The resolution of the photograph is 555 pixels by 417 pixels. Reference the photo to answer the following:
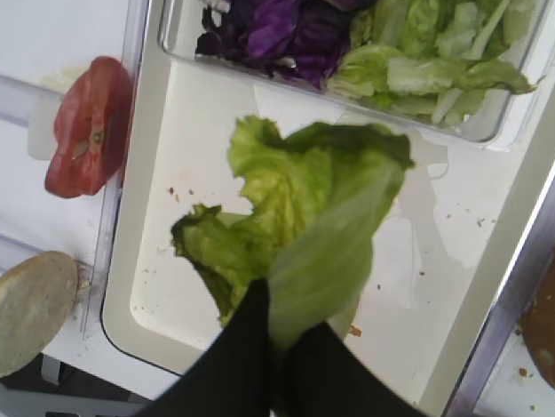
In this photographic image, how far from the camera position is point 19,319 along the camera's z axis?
0.966 ft

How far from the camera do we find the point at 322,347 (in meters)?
0.08

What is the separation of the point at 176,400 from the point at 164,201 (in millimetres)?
267

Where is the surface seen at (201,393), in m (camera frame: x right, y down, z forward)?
(-0.012, 0.029, 0.069)

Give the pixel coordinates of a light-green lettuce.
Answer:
(304, 227)

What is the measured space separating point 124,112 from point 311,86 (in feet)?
0.43

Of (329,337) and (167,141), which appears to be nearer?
(329,337)

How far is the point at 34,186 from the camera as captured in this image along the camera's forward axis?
1.134ft

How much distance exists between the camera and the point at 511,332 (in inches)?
11.30

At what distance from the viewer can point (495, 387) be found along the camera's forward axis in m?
0.30

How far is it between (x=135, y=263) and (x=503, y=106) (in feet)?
0.91

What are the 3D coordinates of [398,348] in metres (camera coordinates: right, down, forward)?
(0.085, 0.098, 0.308)

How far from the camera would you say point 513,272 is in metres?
0.26

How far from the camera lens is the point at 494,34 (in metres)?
0.22

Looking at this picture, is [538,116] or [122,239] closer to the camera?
[538,116]

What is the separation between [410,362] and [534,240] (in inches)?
4.66

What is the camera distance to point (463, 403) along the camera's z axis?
0.30m

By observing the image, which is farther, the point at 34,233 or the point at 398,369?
the point at 34,233
